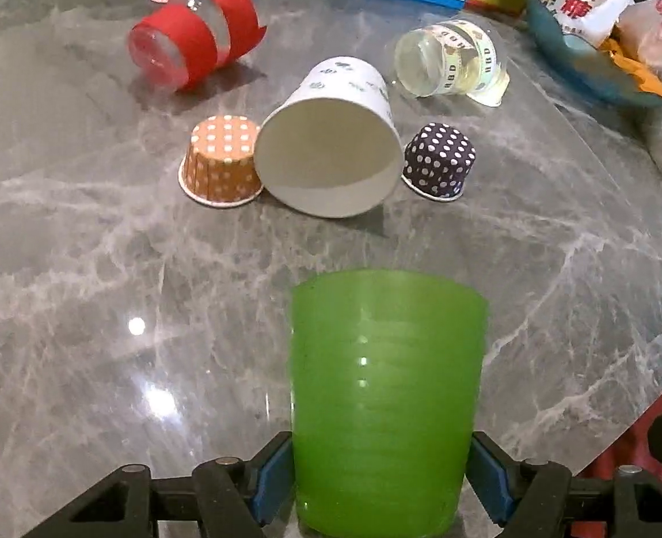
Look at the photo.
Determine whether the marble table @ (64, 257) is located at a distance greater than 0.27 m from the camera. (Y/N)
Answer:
N
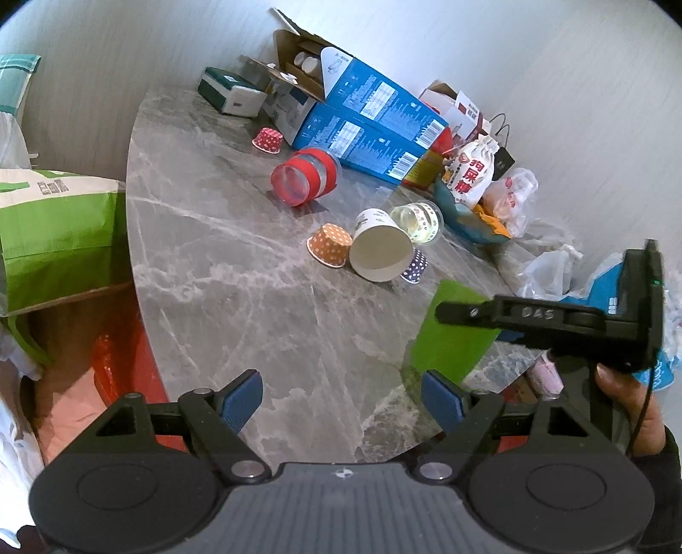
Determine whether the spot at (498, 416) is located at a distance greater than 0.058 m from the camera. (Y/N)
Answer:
Y
